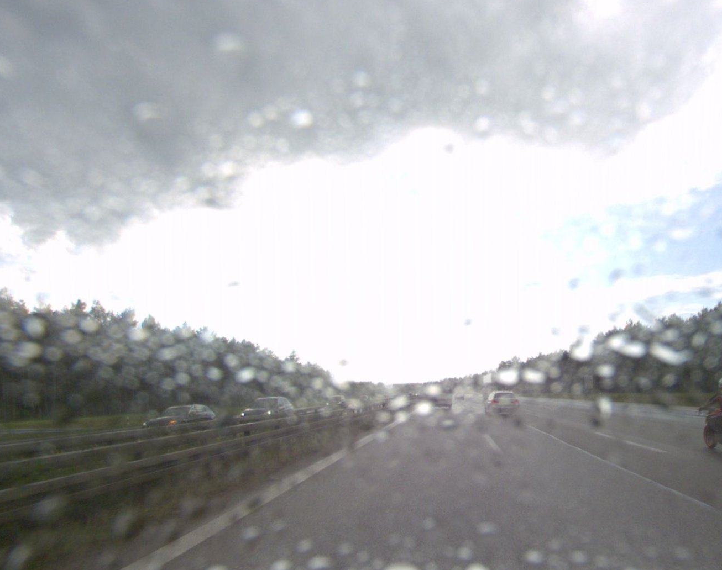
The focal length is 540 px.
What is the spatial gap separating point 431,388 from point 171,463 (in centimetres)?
3678

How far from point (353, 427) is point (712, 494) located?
1487 cm

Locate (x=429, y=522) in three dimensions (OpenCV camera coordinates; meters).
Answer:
(0.79, 2.69, 5.76)

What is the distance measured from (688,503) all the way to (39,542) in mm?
7083

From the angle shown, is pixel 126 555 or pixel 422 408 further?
pixel 422 408

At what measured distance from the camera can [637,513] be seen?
18.0 feet

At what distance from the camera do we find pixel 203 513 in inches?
256

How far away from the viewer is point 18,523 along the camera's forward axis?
18.2ft

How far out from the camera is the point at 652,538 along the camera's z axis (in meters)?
4.55

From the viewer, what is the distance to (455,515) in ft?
19.9

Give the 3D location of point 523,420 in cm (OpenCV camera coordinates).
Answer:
(912, 734, 2808)

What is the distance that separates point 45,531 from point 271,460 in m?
5.68

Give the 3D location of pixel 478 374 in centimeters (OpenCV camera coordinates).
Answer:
(1680, 1239, 7279)

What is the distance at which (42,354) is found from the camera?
226 feet

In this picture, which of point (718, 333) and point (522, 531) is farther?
point (718, 333)

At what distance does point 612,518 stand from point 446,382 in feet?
128

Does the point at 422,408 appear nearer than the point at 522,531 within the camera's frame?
No

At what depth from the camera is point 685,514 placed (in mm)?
5393

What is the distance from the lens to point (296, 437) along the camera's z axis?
13.2 meters

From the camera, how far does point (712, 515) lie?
5212 mm

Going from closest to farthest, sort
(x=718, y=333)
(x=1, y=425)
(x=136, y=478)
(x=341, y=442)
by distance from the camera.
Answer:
1. (x=136, y=478)
2. (x=341, y=442)
3. (x=1, y=425)
4. (x=718, y=333)

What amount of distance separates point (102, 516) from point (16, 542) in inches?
55.4

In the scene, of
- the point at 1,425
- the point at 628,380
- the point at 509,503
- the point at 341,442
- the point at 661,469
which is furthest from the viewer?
the point at 628,380
